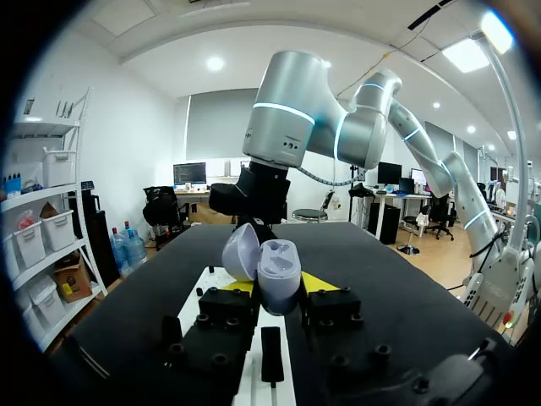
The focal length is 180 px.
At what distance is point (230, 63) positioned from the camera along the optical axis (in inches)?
69.12

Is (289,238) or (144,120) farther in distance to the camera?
(144,120)

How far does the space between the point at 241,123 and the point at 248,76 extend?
823mm

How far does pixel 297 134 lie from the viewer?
0.734ft

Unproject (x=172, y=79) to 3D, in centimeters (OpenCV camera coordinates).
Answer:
(-161.0, -192.6, 183.6)

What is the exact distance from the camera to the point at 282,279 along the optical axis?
9.2 centimetres

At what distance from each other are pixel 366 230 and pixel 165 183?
342.7cm

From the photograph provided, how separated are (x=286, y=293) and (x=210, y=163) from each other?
3.02 m

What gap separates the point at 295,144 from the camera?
230 mm

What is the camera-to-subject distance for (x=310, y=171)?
286.3 cm

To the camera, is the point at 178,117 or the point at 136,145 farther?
the point at 178,117

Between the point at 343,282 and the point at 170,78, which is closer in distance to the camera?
the point at 343,282

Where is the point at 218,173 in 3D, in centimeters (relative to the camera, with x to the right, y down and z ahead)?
(-100.1, -54.3, 281.9)

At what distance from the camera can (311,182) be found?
288.3 cm

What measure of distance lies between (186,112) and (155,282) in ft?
10.82

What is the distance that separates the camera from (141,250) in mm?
1333

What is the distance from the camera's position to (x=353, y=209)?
2806 millimetres

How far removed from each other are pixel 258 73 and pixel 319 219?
7.295 feet

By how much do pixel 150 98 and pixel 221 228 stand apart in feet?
8.99

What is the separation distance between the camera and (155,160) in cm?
225.8

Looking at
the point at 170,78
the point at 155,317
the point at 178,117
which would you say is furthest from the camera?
the point at 178,117

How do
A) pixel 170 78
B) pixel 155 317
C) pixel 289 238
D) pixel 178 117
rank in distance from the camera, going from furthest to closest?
pixel 178 117 → pixel 170 78 → pixel 289 238 → pixel 155 317

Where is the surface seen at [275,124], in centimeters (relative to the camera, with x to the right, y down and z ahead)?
(-0.3, -10.6, 21.4)
